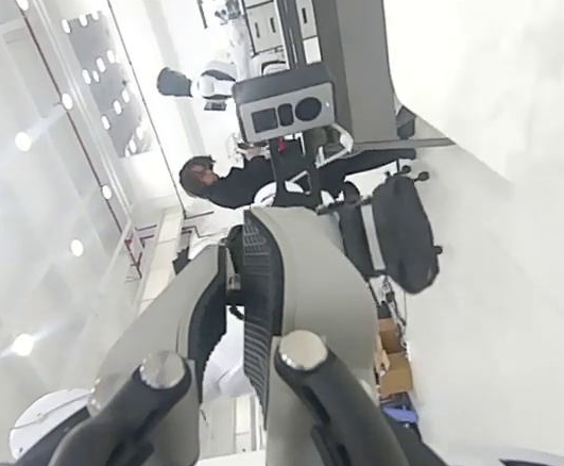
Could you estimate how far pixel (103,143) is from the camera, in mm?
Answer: Roughly 7486 mm.
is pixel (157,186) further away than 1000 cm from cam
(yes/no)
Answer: No.
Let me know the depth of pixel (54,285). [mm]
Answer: Roughly 6395 mm.
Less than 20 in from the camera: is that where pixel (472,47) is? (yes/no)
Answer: Yes.
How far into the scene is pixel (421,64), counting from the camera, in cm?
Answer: Roughly 56.9 cm.
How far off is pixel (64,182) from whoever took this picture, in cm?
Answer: Roughly 695.6 cm.
